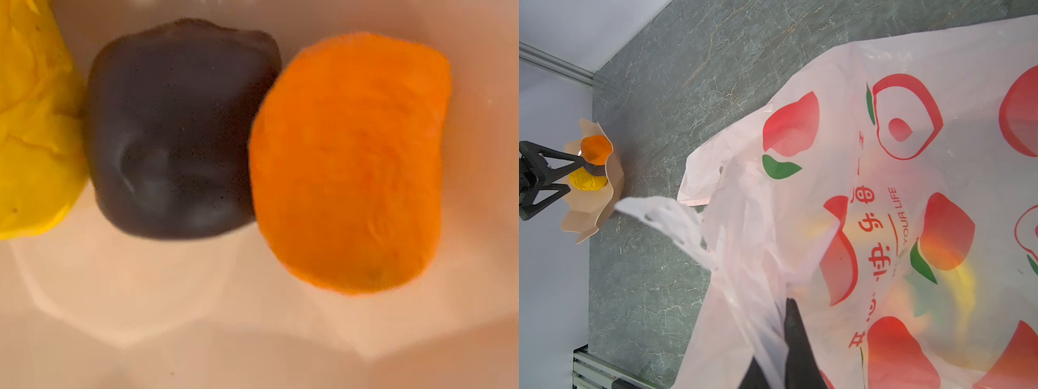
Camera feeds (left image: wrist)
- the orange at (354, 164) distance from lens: 10.8 cm.
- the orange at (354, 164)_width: 4.2 cm.
